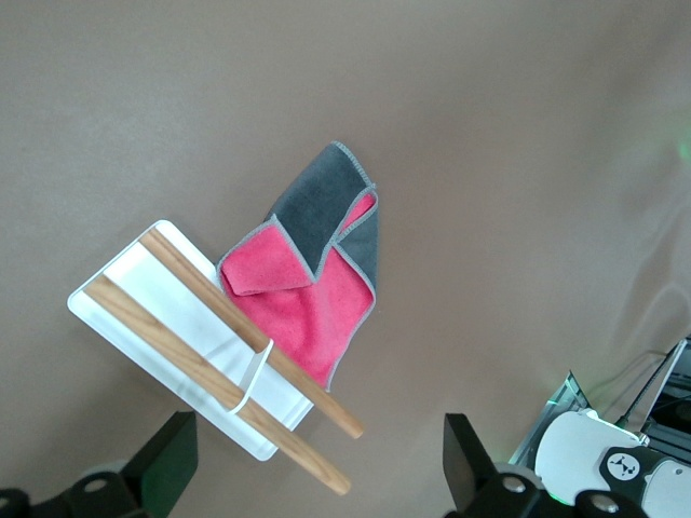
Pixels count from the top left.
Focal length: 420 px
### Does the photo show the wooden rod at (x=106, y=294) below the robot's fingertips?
no

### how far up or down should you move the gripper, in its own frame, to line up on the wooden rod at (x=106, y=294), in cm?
up by 3.8

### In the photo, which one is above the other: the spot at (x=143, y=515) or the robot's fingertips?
the robot's fingertips

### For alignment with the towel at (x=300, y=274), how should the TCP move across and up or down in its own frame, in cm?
left by 3.8; up by 2.9

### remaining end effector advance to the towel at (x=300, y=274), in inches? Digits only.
10.2

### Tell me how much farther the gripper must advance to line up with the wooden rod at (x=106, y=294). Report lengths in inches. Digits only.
3.0

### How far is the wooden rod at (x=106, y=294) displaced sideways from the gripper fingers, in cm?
left by 12.8

